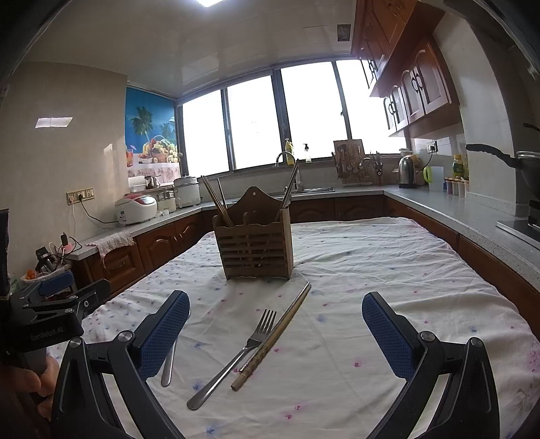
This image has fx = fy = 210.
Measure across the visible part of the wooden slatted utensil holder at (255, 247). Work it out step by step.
Real size ≈ 19.0 cm
Edges: (248, 188), (255, 276)
Size in the image = √((255 − 248)² + (276 − 188)²) = 88 px
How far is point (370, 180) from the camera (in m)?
1.625
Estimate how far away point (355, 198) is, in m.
1.341
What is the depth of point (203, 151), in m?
2.329
